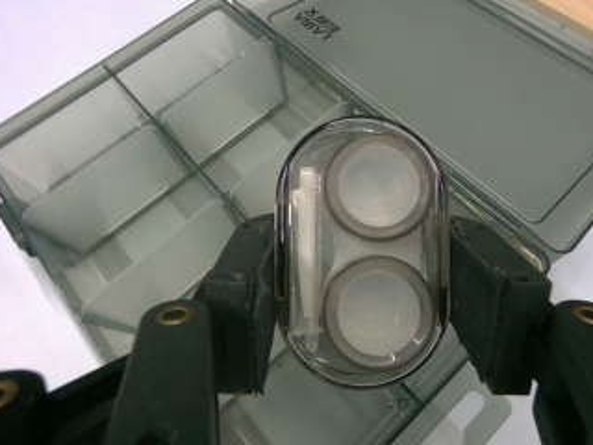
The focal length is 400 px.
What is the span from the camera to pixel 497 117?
0.19m

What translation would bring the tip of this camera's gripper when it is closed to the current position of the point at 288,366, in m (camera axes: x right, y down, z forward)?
(-0.020, 0.051, 0.051)

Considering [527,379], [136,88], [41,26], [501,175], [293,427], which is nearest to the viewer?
[527,379]

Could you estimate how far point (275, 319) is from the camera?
0.283ft

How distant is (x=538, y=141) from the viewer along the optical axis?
0.595ft

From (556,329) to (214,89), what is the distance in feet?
0.53

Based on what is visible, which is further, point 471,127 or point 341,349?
point 471,127

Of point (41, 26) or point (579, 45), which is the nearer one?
point (579, 45)

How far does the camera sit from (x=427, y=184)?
7.8 centimetres

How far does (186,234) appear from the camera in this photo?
0.492 feet

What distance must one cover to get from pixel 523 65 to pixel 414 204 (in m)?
0.17

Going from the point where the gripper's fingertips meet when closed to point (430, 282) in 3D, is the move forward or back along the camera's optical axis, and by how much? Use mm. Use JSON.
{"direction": "back", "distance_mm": 30}

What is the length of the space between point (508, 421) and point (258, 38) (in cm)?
20.1

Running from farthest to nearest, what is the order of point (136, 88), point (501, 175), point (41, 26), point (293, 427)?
point (41, 26) → point (136, 88) → point (501, 175) → point (293, 427)

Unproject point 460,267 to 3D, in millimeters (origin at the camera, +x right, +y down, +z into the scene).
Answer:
(33, 9, 79)

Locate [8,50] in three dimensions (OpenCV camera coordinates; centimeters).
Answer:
(-17.7, -10.6, 26.0)

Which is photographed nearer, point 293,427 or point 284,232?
point 284,232

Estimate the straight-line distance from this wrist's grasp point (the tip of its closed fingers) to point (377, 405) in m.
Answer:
0.08

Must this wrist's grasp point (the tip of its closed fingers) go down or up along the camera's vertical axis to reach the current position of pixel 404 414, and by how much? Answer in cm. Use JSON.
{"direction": "down", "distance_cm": 5.2}

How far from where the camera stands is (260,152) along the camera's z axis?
0.679ft

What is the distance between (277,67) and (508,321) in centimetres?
16.2

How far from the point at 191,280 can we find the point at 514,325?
13.4 centimetres

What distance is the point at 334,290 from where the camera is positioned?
80 mm

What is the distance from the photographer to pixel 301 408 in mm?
156

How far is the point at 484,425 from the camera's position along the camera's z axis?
11.5 cm

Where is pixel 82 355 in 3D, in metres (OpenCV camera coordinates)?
(-0.090, 0.056, 0.176)
